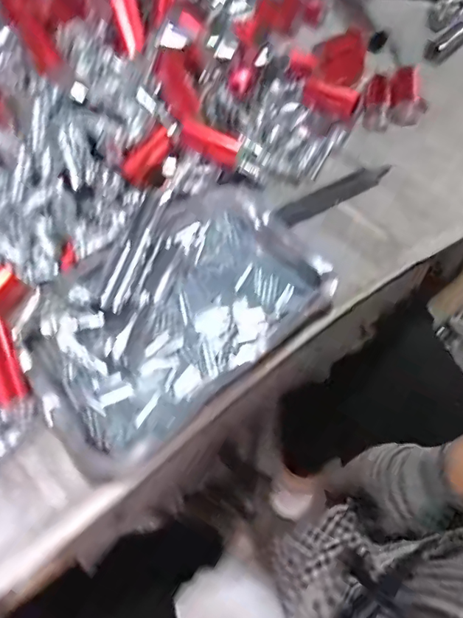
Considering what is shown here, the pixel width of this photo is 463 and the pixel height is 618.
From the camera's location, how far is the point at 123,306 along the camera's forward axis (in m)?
0.431

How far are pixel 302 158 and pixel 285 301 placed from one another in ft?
0.591

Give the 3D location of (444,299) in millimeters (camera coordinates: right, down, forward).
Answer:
(458, -21, 1048)

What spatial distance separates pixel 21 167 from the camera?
0.430 meters

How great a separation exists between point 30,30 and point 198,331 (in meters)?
0.329

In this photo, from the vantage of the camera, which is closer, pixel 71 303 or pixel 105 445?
pixel 105 445

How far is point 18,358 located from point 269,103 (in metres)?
0.387

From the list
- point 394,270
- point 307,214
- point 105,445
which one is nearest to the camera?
point 105,445

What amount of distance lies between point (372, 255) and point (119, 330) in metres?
0.250

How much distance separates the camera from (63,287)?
16.80 inches

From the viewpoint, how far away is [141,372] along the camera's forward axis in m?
0.405

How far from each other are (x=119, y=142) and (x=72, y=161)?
51 millimetres

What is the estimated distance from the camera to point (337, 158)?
53.9 centimetres

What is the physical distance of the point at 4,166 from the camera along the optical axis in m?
0.427

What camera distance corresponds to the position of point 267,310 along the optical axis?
44.0cm

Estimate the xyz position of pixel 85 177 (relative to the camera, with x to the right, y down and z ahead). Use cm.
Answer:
(-13.6, -12.3, 45.7)

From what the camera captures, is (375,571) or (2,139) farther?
(2,139)

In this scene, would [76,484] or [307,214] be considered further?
[307,214]

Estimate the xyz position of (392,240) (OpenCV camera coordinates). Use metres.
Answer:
(0.159, -0.068, 0.482)

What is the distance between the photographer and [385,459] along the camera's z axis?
1.373 ft

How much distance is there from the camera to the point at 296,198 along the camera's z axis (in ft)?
1.731

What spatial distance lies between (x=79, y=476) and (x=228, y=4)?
617 mm

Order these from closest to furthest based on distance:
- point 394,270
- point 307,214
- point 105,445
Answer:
point 105,445 < point 394,270 < point 307,214
